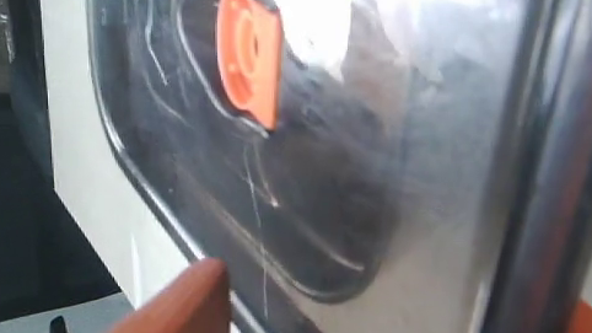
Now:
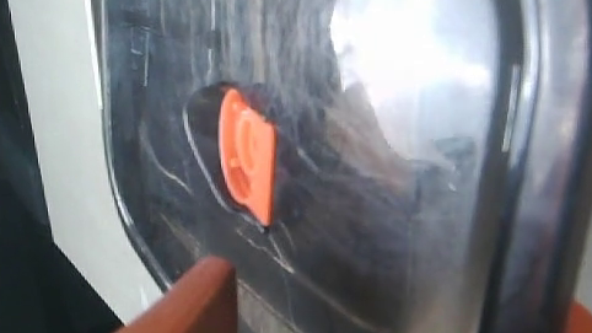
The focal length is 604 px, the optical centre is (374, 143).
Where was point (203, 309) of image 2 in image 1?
on the gripper
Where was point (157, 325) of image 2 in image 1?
on the gripper
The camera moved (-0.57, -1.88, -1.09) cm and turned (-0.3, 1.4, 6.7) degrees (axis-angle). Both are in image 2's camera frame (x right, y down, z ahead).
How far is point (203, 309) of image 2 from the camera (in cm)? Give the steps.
In image 1: it moves with the camera, so can't triangulate
Depth: about 9.4 cm
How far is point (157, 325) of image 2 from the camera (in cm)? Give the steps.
In image 1: it moves with the camera, so can't triangulate
Depth: about 8.8 cm
